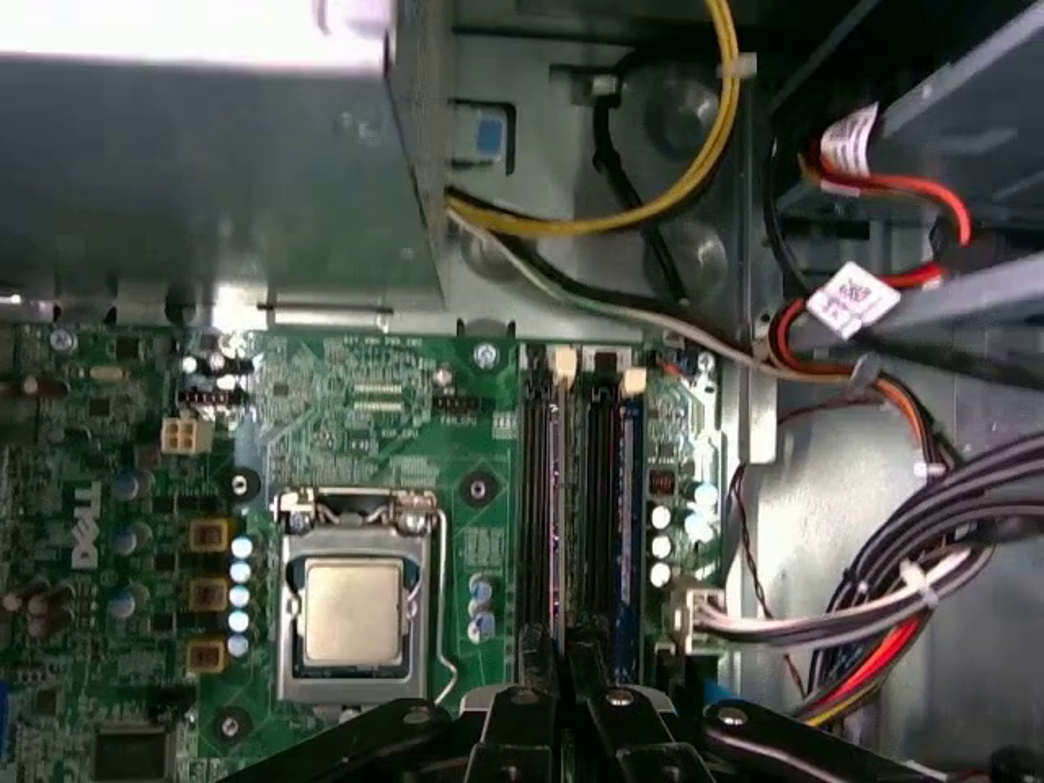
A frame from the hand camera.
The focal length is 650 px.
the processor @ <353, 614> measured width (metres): 0.030
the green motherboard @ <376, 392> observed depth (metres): 0.209
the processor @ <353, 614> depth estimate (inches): 7.8
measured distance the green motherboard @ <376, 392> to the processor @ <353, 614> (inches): 2.7
